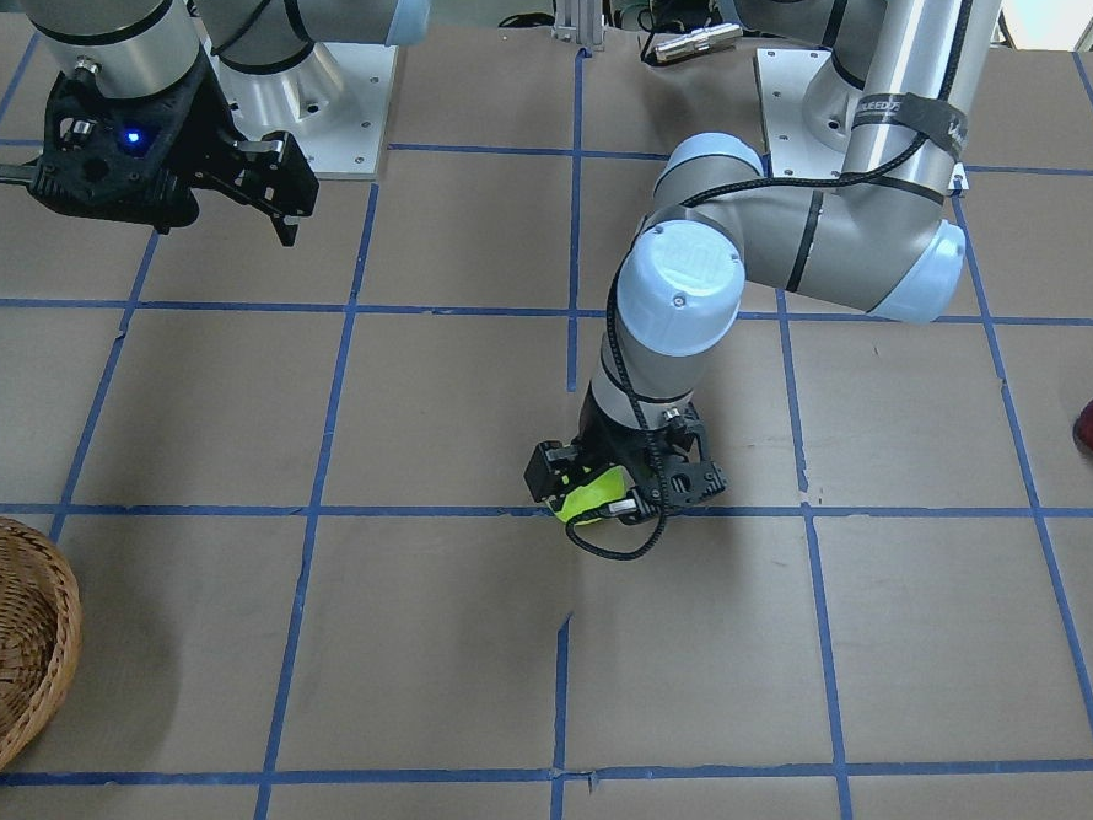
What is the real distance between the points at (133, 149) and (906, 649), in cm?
73.1
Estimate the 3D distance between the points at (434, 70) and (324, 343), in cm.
44.5
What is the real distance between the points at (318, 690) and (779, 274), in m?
0.540
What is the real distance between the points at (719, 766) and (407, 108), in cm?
87.0
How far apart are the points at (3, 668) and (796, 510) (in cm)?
72.9
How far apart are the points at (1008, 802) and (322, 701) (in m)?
0.604
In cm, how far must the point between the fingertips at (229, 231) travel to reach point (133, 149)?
17.1
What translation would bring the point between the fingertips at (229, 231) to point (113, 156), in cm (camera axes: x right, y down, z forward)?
2.2, -0.9, -17.8
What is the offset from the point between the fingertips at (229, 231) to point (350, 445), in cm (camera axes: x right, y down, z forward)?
1.4, 17.8, 23.1
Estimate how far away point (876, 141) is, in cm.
58.7
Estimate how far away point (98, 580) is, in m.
0.799
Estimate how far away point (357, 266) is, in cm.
99.0
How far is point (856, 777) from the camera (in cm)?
74.5
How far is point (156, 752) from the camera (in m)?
0.727
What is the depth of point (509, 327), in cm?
95.6
